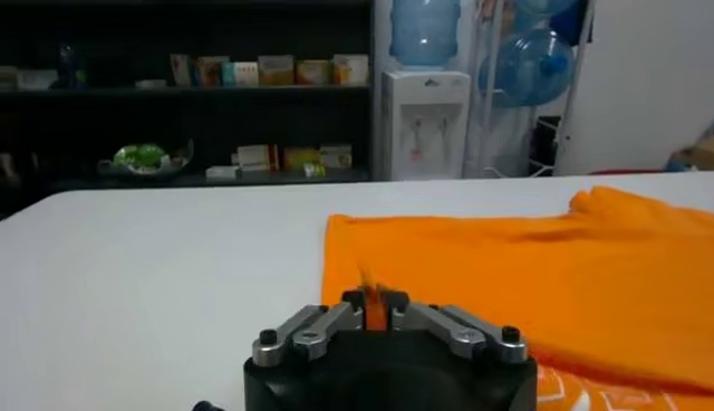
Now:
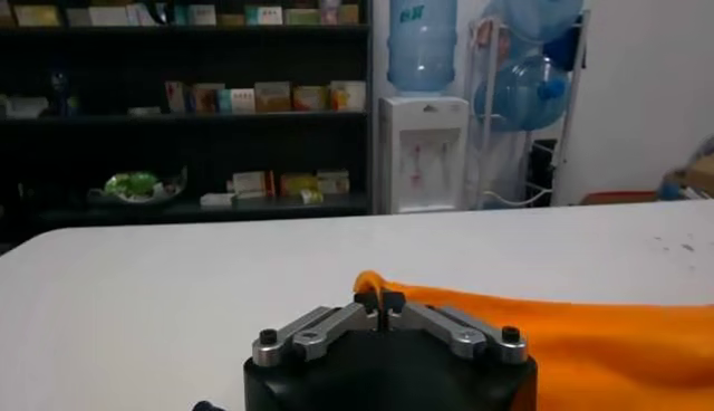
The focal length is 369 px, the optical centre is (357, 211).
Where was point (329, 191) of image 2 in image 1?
[332, 165]
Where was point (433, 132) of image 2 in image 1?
[434, 107]
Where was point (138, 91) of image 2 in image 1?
[144, 63]
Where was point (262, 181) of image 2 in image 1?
[266, 154]
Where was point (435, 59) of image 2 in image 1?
[438, 33]
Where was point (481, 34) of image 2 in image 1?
[485, 6]
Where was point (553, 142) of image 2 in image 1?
[557, 119]
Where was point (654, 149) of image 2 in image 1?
[661, 127]
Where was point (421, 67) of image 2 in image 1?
[423, 41]
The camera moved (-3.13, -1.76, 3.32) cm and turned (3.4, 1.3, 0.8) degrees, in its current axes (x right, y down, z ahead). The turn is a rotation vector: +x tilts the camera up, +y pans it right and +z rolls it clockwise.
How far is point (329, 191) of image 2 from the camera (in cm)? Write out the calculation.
Match in image 1: (332, 165)
Lens distortion: small
Corrected for the turn = (332, 165) rotated by (-3.4, -1.3, -0.8) degrees = (323, 187)
Disparity in x = 323 - 329 = -6 px, too small to triangulate
Depth ≈ 166.0 cm
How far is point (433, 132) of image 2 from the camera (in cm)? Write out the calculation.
Match in image 1: (434, 107)
Lens distortion: small
Corrected for the turn = (434, 107) rotated by (-3.4, -1.3, -0.8) degrees = (423, 130)
Disparity in x = 423 - 433 = -10 px
Pixels from centre = 423 - 357 = 66 px
Depth = (focal length × move right - pixels from centre × move ahead) / disparity = (369 × (-3.13) - 66 × 3.32) / (-10) = (-1154.97 - 219.12) / (-10) = -1374.09 / (-10) = 137.4 cm
